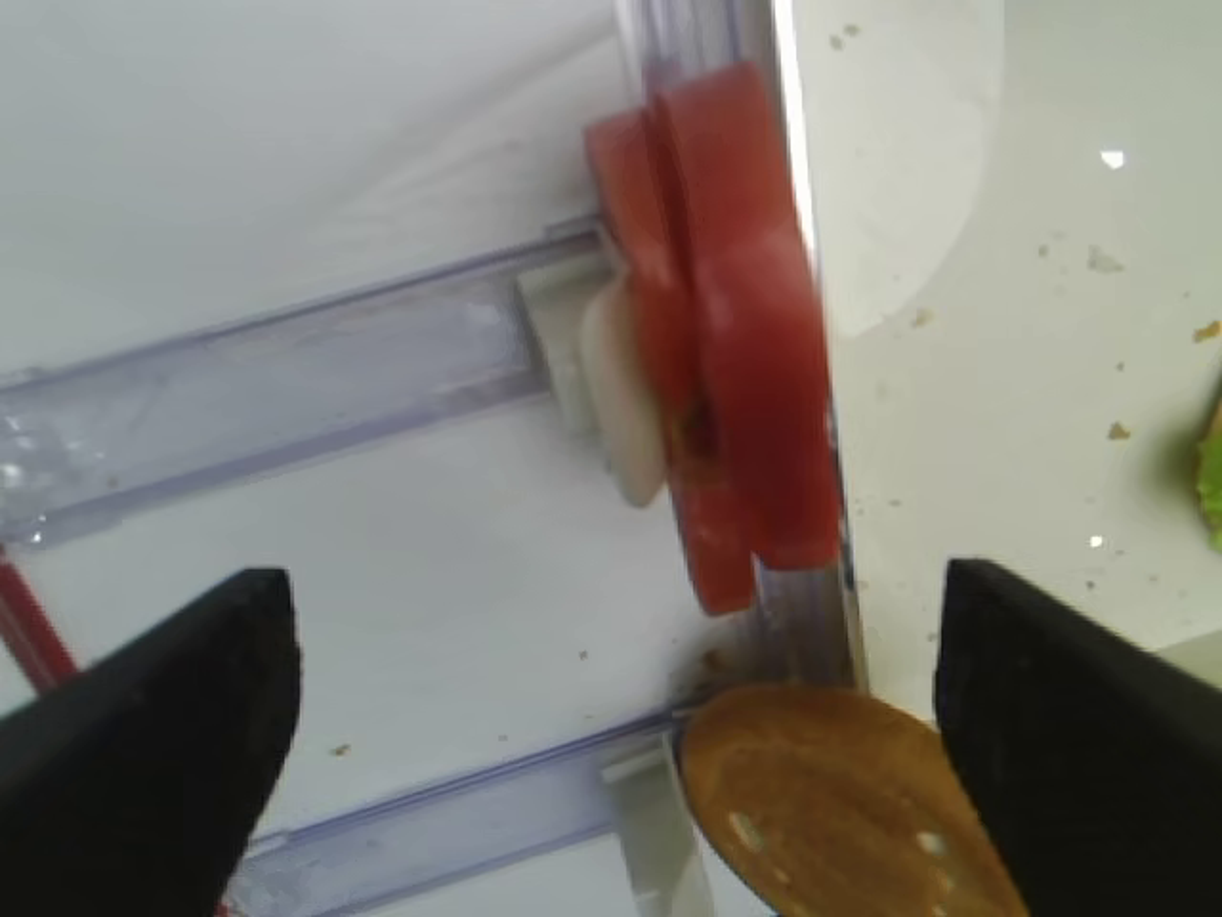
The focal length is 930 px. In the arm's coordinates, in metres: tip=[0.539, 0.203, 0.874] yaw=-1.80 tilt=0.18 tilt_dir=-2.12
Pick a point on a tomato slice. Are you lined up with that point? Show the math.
Tomato slice: pixel (760, 344)
Going straight down, the gripper lands at: (540, 363)
Offset right in the picture ≈ 0.024 m
Offset up in the picture ≈ 0.030 m
Picture right, in the arm's axes = (cos(yaw), sin(yaw)) = (cos(-1.80), sin(-1.80)) = (-0.227, -0.974)
Picture up, in the arm's axes = (-sin(yaw), cos(yaw)) = (0.974, -0.227)
Move = offset right × picture right + offset up × picture up = 0.024 × (-0.227, -0.974) + 0.030 × (0.974, -0.227) = (0.024, -0.030) m
Target = tip + move = (0.539, 0.203) + (0.024, -0.030) = (0.563, 0.173) m
Distance to move = √(0.024² + (-0.030)²) = 0.038 m
Lined up (within 0.02 m)? 0.038 ≥ 0.02, so no
